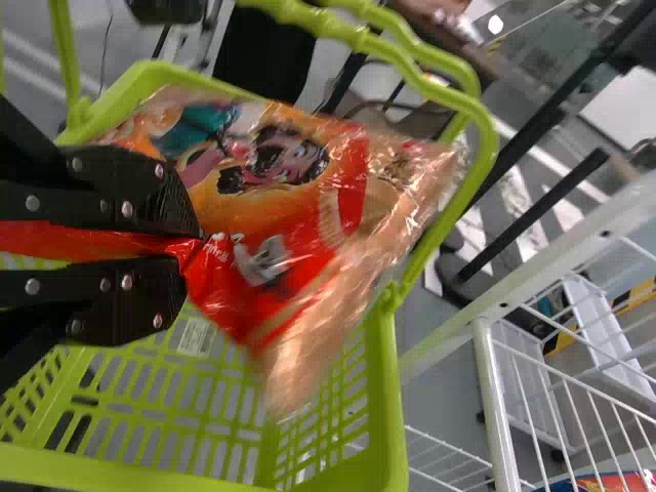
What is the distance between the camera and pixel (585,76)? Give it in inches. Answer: 58.0
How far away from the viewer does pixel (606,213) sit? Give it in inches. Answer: 9.0
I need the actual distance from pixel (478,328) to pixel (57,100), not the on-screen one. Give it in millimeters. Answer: 2019
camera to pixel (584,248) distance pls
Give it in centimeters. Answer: 23.4
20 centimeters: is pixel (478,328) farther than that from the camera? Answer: Yes
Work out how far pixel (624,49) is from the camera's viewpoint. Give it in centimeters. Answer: 139.1
